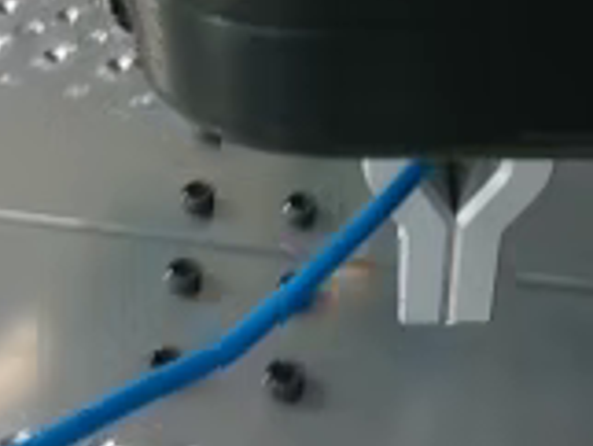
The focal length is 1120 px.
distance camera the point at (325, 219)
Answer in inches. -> 13.0 in.
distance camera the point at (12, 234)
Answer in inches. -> 12.3 in.
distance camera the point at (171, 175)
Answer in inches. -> 13.2 in.
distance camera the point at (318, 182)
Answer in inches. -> 13.3 in.
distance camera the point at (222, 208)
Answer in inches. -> 12.9 in.
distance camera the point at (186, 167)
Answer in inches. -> 13.3 in.
